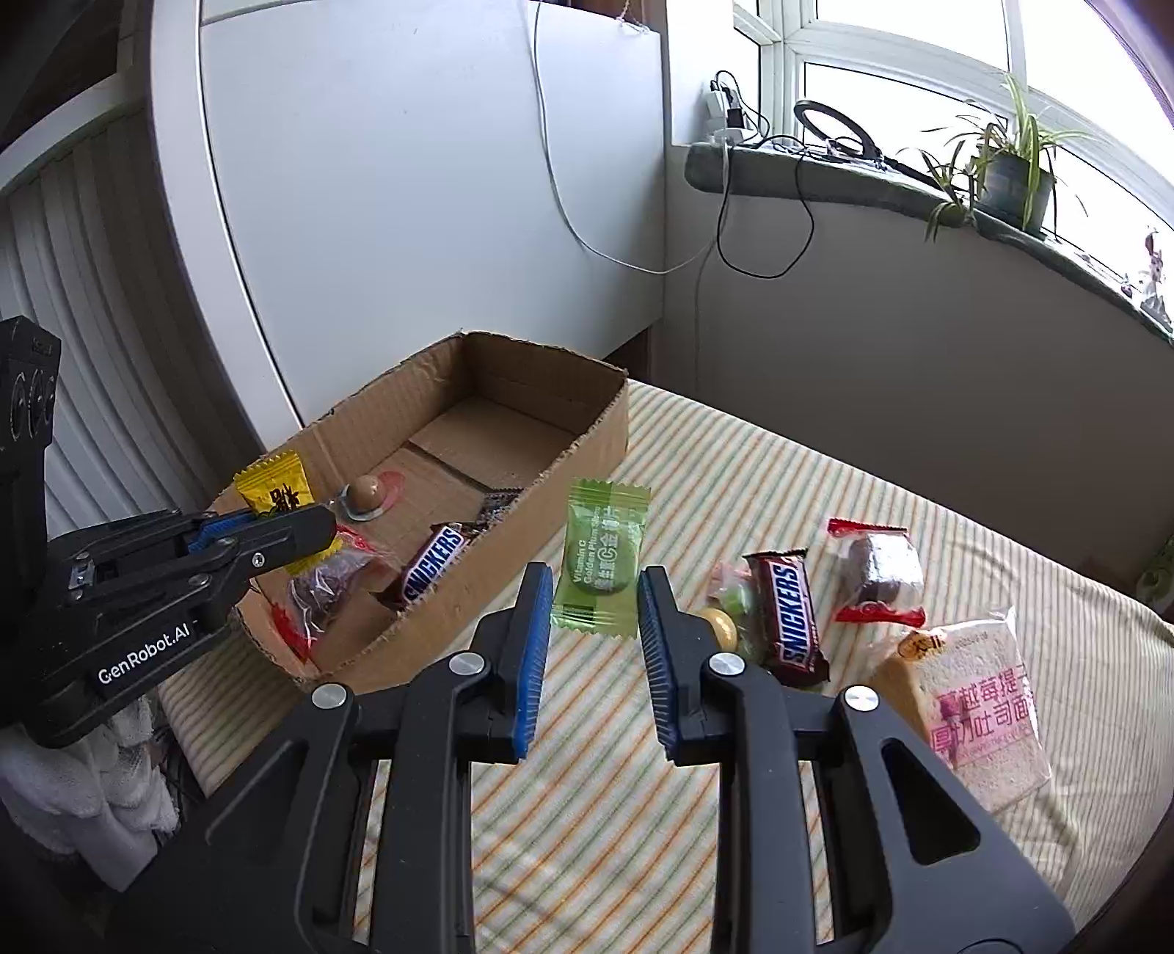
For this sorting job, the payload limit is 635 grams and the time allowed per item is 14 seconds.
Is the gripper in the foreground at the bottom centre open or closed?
The gripper in the foreground is open.
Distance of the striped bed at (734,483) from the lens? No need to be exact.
approximately 29 centimetres
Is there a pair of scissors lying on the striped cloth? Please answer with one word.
No
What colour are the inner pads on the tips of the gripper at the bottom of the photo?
The inner pads on the gripper tips are blue.
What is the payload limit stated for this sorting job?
The stated payload limit is 635 grams.
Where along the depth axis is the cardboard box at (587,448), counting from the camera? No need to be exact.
approximately 24 centimetres
